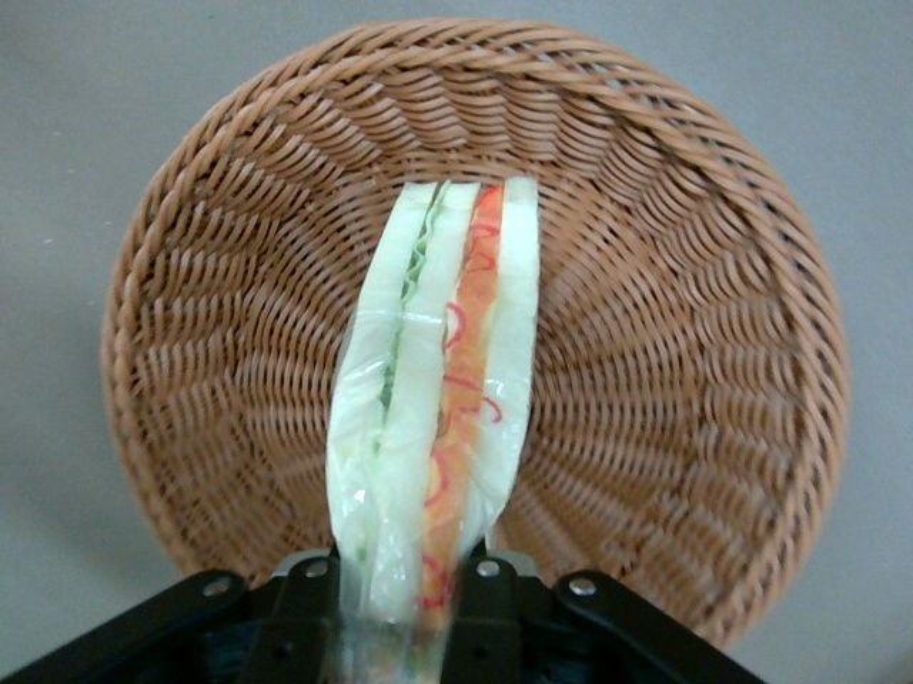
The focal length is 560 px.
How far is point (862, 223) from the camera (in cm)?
23.1
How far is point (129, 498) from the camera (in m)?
0.31
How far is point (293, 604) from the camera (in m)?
0.10
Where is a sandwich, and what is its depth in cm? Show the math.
Location: (437, 412)
Edge pixels: (329, 417), (523, 441)
Apparent span = sqrt((523 - 329)^2 + (441 - 417)^2) = 195 px
True span: about 5.3 cm
Distance = focal length * true span / apparent span = 560 * 5.3 / 195 = 15.2 cm
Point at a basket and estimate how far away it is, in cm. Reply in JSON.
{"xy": [686, 356], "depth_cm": 24.0}
